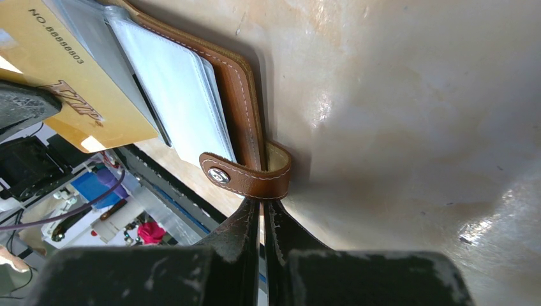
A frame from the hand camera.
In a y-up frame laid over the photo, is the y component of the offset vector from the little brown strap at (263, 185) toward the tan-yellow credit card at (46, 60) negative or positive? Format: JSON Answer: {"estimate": "positive"}
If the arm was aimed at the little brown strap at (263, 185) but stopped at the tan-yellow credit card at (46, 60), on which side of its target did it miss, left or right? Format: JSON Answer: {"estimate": "left"}
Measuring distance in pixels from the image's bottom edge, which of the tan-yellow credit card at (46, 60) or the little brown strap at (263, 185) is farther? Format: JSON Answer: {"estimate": "the tan-yellow credit card"}
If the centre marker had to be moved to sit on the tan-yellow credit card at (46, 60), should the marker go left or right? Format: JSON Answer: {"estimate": "left"}
